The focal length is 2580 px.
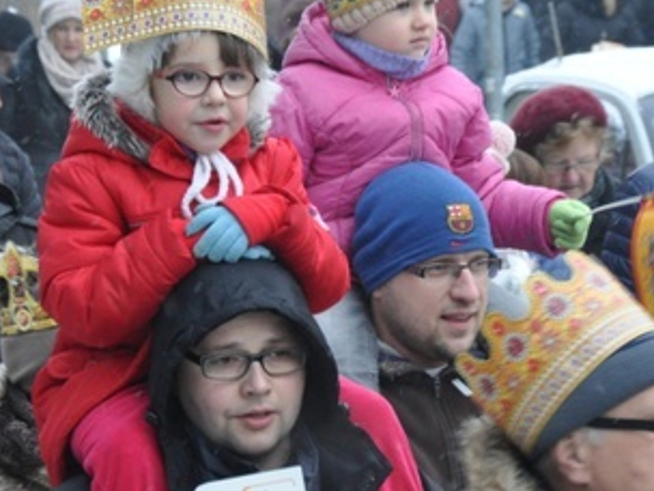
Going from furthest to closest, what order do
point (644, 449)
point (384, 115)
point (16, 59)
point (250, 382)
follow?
point (16, 59)
point (384, 115)
point (250, 382)
point (644, 449)

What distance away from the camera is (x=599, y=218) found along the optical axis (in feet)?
25.1

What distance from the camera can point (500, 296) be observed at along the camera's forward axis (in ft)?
13.8

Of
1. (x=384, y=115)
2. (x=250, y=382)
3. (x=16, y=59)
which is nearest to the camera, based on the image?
(x=250, y=382)

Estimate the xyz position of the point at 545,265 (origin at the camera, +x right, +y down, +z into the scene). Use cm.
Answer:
(36, 3, 419)

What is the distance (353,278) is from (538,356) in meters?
1.64

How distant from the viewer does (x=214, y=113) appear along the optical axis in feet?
16.0

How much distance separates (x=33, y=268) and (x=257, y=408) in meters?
1.42

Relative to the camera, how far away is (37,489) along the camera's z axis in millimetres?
5348

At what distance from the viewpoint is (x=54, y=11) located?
12054 millimetres

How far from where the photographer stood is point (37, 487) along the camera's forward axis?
535 cm

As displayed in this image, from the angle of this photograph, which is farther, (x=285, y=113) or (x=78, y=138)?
(x=285, y=113)

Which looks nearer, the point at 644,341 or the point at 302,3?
the point at 644,341

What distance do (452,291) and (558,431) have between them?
1523 millimetres

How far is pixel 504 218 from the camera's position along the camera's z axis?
5998 millimetres

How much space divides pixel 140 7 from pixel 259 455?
3.16 ft

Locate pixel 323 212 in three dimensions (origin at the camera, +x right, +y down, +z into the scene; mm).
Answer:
(-7, -77, 5917)

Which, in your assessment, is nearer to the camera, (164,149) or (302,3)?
(164,149)

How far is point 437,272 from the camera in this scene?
5.37 m

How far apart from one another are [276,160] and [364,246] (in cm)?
54

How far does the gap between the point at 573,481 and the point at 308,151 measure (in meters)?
2.24

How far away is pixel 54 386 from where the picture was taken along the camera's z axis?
4.88 m

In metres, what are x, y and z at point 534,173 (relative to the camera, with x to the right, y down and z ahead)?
(0.66, -0.23, 8.12)
